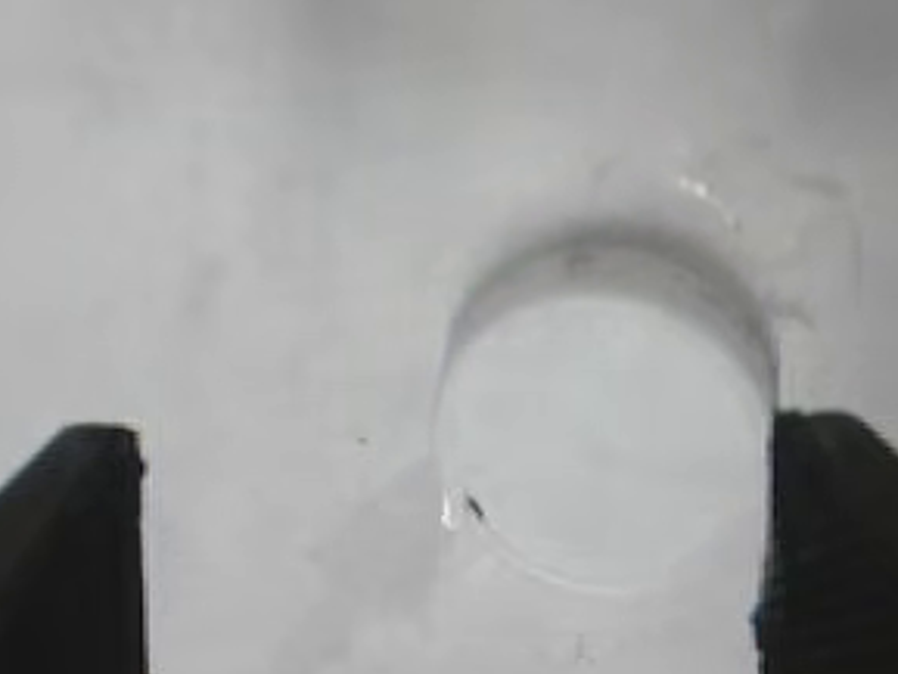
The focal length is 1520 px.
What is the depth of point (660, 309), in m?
0.159
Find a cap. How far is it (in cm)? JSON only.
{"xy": [601, 414], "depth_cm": 16.5}
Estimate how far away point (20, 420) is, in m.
0.187
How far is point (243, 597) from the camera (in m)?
0.192
